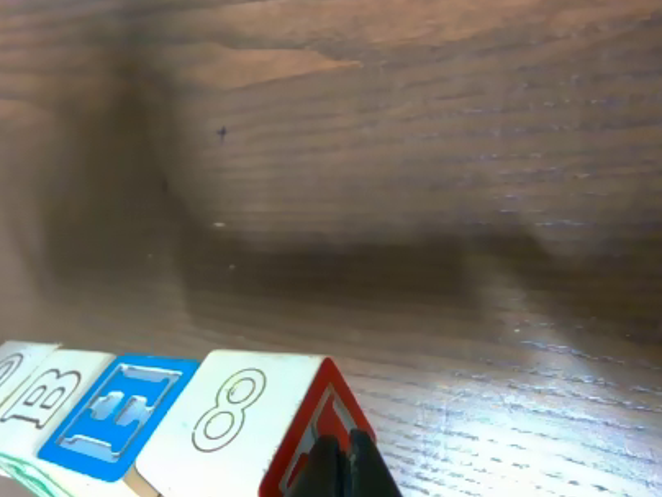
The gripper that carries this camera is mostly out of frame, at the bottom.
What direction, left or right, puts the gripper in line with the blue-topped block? left
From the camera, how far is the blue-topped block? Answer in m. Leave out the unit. 0.109
